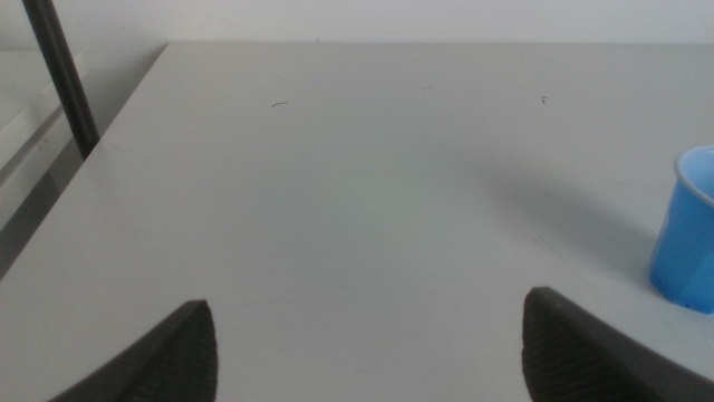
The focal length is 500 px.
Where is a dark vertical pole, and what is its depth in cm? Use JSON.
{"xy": [61, 73], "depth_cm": 39.2}
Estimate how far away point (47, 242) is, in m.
0.332
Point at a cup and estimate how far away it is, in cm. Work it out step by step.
Pixel: (686, 232)
Endpoints: (681, 155), (681, 305)
Span in pixels = 305 − 155 = 150 px
Physical span ≈ 8.6 cm
Depth = focal length × physical span ÷ span in pixels = 500 × 8.6 ÷ 150 = 28.7 cm
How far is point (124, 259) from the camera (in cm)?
32.0
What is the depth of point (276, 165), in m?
0.404
